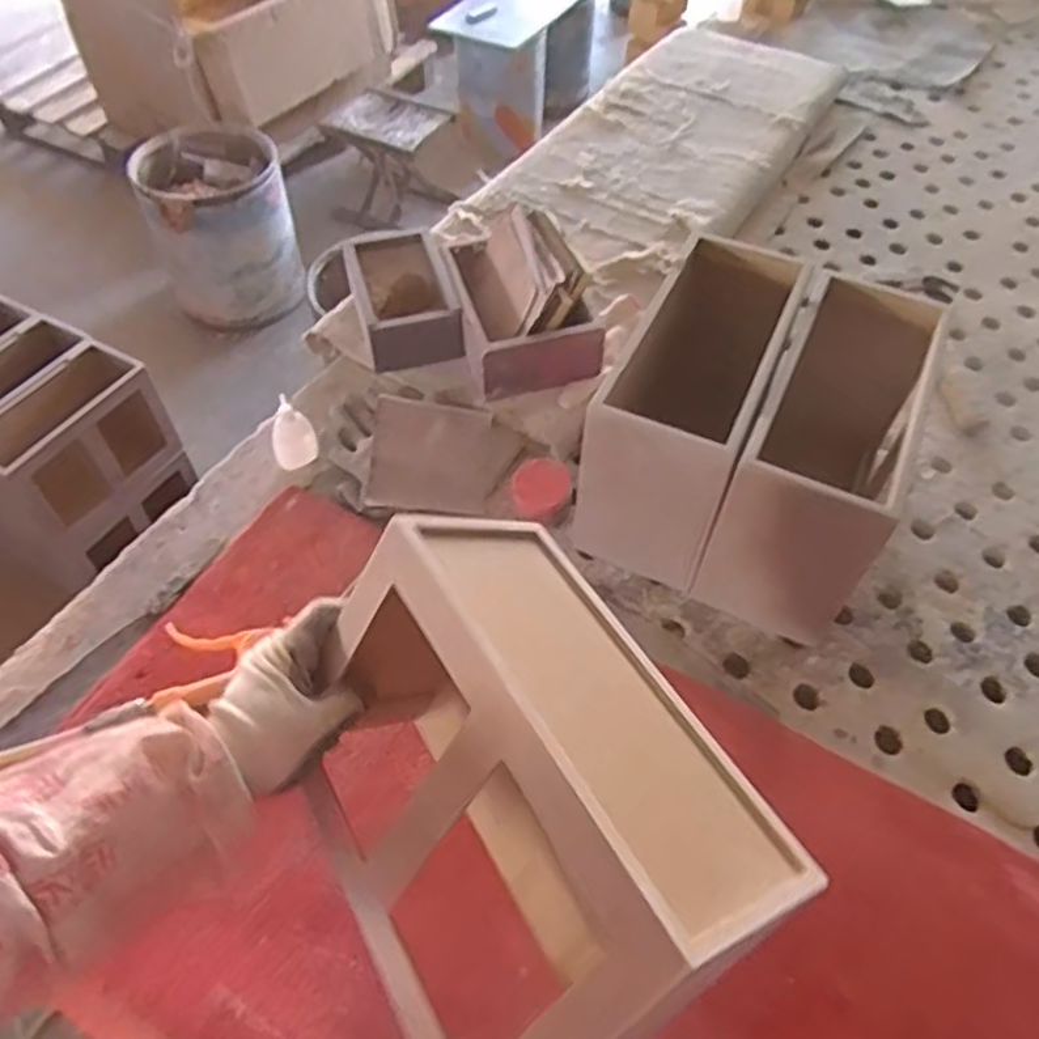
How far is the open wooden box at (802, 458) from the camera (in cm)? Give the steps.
Endpoints: (897, 290), (763, 632)
Actual size ≈ 34.0 cm
Apparent size = √((897 - 763)² + (632 - 290)²) = 367 px
Focal length ≈ 800 px
Depth = focal length · actual size / apparent size = 800 · 34.0 / 367 = 74.1 cm
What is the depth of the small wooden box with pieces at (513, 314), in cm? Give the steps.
Endpoints: (506, 210), (560, 388)
Actual size ≈ 20.4 cm
Apparent size = √((560 - 506)² + (388 - 210)²) = 186 px
Depth = focal length · actual size / apparent size = 800 · 20.4 / 186 = 87.7 cm
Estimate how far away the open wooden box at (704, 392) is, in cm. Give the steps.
Endpoints: (740, 243), (611, 564)
Actual size ≈ 33.6 cm
Apparent size = √((740 - 611)² + (564 - 243)²) = 346 px
Depth = focal length · actual size / apparent size = 800 · 33.6 / 346 = 77.7 cm
